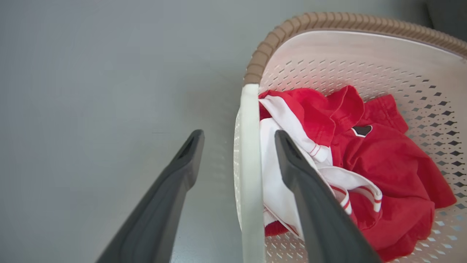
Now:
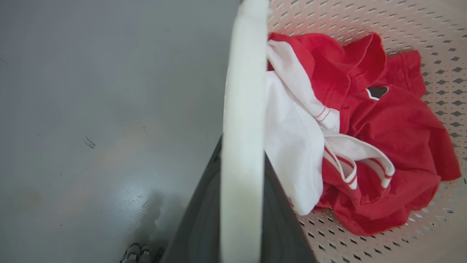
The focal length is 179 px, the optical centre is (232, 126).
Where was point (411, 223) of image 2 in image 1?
[417, 252]
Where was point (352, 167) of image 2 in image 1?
[345, 194]
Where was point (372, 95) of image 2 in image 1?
[357, 133]
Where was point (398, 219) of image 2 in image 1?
[404, 249]
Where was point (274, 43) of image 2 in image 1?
[270, 97]
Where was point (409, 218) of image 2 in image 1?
[415, 248]
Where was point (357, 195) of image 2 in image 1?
[354, 221]
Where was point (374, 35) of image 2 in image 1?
[349, 87]
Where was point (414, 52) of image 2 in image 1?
[388, 95]
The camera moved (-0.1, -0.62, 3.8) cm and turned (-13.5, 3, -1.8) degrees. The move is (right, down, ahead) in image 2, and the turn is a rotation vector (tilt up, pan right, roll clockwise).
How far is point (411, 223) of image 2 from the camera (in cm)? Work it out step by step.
Same point in image 1: (417, 252)
Lens distortion: too large to triangulate
Estimated depth ~ 16.6 cm
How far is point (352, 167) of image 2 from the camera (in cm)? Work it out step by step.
Same point in image 1: (345, 194)
Lens distortion: small
With the camera's turn undone = (345, 194) rotated by (13.5, -3, 1.8) degrees = (325, 151)
Disparity in x = 325 - 352 = -27 px
Pixels from centre = 325 - 232 = 93 px
Depth = (focal length * move right - pixels from centre * move ahead) / disparity = (179 * (-0.1) - 93 * 3.8) / (-27) = (-17.9 - 353.4) / (-27) = -371.3 / (-27) = 13.8 cm
